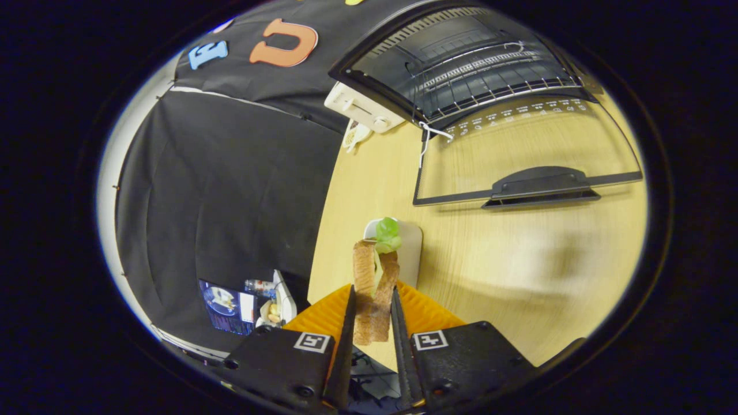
What's the length of the vector from the surface at [433, 278] to the surface at [382, 206]? In inches, please. Return JSON. -> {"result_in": 6.5}
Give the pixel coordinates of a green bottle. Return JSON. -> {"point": null}
What's the depth to the wooden table at [490, 270]? In inches, please. Return JSON. -> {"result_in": 5.9}
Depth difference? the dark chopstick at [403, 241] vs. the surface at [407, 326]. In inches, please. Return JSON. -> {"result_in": null}
Is a sandwich visible? Return JSON. -> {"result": true}
